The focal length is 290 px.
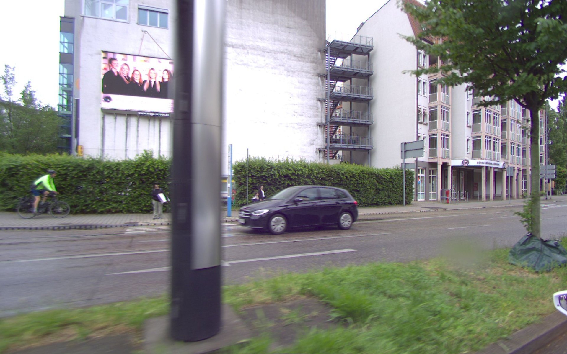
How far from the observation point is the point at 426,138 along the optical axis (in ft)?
101

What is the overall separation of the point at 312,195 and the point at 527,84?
6.51 m

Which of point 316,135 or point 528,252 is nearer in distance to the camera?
point 528,252

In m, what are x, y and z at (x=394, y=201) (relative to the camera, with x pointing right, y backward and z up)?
(8.55, -22.81, -1.71)

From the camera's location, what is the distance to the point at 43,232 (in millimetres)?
8934

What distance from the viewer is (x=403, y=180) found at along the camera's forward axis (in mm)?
23114

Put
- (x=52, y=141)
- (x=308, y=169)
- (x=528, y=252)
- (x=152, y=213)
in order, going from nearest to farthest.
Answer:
1. (x=528, y=252)
2. (x=152, y=213)
3. (x=308, y=169)
4. (x=52, y=141)

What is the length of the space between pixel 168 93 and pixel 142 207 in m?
14.1

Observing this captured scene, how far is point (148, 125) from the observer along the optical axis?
2955 centimetres

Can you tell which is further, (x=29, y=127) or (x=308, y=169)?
(x=29, y=127)

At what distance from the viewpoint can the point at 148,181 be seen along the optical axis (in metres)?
14.8

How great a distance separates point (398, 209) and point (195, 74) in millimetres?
18477

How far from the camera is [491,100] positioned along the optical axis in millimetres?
5519

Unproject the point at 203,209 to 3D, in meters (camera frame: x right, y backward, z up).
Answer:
(-0.64, -2.29, -0.23)

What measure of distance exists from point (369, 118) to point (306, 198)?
28964 millimetres

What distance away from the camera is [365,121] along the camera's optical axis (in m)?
35.7

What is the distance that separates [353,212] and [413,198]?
762 inches

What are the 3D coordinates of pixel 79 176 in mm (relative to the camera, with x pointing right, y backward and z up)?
(-9702, -13700, 122)

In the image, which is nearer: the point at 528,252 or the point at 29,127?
the point at 528,252

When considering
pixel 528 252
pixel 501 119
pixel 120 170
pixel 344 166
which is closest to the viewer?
pixel 528 252

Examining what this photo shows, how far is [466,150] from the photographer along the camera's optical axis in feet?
103

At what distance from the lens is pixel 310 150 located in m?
34.4

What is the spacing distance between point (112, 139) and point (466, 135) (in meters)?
36.9
